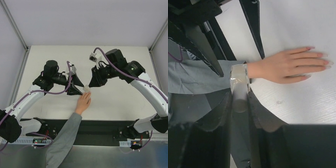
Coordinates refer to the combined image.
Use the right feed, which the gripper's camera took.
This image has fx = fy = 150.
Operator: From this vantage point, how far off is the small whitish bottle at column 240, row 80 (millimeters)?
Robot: 161 millimeters
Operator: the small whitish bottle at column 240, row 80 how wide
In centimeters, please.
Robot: 1.9 centimeters
